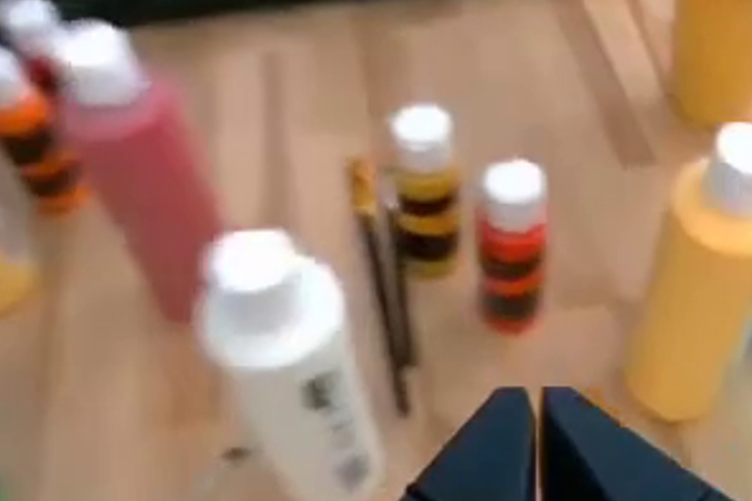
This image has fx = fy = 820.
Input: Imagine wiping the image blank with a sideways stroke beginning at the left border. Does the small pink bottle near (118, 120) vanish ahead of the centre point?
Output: Yes
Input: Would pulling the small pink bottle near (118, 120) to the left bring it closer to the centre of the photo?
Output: No
